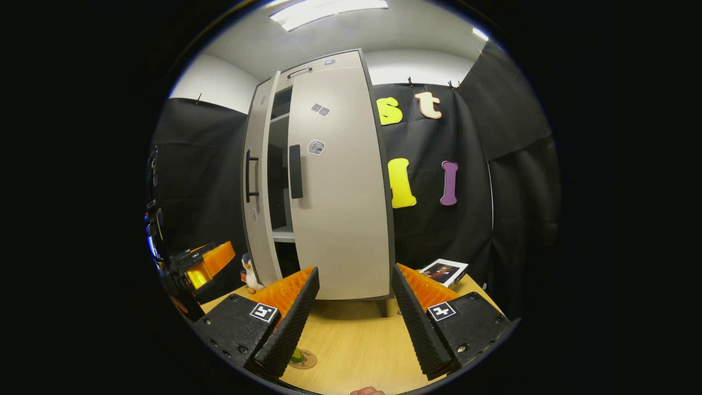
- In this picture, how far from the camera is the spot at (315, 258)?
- 365 mm
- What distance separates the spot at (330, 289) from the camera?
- 367 mm
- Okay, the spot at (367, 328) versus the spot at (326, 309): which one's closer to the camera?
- The spot at (367, 328)
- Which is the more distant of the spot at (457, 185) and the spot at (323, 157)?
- The spot at (457, 185)
